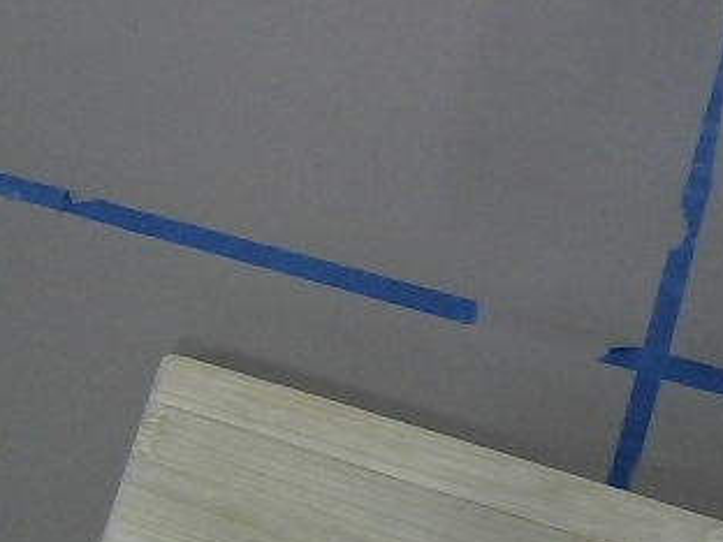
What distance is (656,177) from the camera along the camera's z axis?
0.409 m

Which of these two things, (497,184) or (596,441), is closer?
(596,441)

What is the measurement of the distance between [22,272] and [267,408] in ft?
0.461

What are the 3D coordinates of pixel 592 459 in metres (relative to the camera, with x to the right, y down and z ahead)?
(0.087, 0.072, 0.401)

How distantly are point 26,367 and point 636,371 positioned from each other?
10.37 inches

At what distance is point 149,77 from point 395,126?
12.0 centimetres

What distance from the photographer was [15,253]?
503 mm

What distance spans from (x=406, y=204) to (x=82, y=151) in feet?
0.511

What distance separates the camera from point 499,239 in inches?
16.84

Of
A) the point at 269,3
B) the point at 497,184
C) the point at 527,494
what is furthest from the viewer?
the point at 269,3

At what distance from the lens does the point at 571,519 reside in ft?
1.265

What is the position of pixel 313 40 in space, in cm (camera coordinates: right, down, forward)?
(-2.0, -10.1, 47.1)

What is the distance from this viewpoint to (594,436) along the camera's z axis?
0.402 metres

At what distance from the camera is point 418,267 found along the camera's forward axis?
1.436 ft

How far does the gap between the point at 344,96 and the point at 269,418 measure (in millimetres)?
138

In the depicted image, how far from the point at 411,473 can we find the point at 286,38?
7.77 inches

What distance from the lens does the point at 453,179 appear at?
0.439 meters

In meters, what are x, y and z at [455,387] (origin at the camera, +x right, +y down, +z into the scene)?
(0.037, 0.046, 0.424)

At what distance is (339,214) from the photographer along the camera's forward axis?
0.453 m

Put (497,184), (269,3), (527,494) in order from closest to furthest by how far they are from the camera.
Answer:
(527,494), (497,184), (269,3)

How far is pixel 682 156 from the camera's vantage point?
40.7 centimetres

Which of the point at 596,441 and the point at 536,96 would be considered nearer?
the point at 596,441

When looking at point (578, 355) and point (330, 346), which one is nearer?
point (578, 355)
